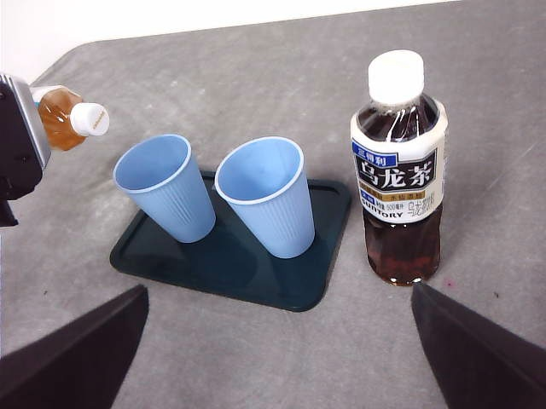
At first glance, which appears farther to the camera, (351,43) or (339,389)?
(351,43)

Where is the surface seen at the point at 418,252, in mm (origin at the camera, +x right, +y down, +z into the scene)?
(112, 40, 313)

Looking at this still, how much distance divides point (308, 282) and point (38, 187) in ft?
1.591

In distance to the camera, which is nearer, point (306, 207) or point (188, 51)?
point (306, 207)

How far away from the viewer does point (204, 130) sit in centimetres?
59.3

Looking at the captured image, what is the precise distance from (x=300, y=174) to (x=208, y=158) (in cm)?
25.5

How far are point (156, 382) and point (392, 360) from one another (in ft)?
0.697

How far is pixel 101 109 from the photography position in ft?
1.147

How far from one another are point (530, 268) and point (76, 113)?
412mm

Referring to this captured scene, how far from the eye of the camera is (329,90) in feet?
1.892

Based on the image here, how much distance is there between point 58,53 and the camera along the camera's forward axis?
0.976m

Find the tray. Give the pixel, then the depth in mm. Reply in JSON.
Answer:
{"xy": [231, 265], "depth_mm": 414}

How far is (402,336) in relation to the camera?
325 mm

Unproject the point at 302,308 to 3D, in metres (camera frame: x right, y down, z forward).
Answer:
(0.021, 0.098, 0.360)

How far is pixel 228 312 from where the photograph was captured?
0.383m

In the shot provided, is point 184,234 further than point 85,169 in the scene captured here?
No

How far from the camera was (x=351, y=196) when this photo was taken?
1.425 feet

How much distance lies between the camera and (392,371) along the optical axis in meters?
0.310
